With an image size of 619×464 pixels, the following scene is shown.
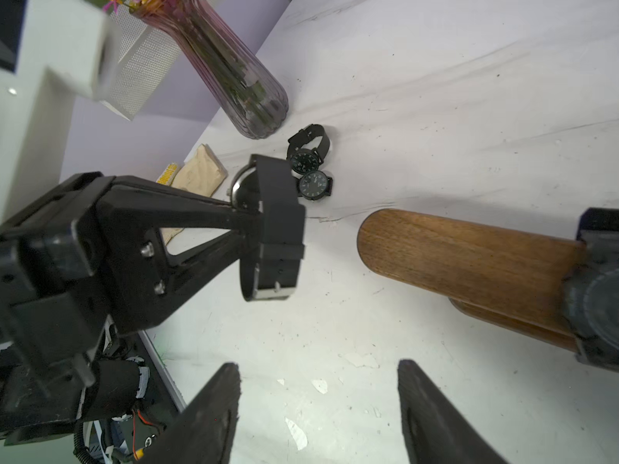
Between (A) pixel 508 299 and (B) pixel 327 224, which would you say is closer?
(A) pixel 508 299

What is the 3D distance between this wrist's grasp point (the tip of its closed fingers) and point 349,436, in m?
0.187

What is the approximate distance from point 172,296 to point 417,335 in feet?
0.674

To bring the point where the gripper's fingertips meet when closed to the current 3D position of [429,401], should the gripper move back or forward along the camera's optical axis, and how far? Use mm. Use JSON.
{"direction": "back", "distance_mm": 24}

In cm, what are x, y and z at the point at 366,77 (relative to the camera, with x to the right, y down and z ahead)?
(8.8, -22.0, 39.1)

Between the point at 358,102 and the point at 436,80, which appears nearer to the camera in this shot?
the point at 436,80

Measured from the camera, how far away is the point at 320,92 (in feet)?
1.406

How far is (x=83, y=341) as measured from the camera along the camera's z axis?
104 millimetres

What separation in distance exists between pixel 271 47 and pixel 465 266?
0.589 m

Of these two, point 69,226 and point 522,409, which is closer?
point 69,226

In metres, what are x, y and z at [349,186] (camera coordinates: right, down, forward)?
(0.052, -0.055, 0.333)

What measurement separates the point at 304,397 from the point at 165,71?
1.513 ft

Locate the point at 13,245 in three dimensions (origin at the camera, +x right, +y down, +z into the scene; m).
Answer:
(-0.095, 0.004, 0.085)

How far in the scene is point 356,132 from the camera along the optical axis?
1.182 ft

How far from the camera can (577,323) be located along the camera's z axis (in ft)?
0.415

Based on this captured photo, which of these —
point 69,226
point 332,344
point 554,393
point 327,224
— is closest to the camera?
point 69,226

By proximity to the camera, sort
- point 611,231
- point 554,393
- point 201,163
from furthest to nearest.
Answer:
point 201,163 > point 554,393 > point 611,231

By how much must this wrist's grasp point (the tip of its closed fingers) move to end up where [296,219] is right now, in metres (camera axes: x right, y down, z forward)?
(-0.009, -0.055, 0.030)

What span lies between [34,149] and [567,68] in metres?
0.426

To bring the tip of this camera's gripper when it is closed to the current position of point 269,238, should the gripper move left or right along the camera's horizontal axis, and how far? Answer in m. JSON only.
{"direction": "left", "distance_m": 0.021}

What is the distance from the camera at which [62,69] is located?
0.094 m

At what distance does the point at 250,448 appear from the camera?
271 mm

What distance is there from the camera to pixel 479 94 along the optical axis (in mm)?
295

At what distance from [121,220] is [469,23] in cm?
45.1

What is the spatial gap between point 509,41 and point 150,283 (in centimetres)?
43.1

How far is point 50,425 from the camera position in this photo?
0.260 m

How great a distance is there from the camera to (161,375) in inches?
14.31
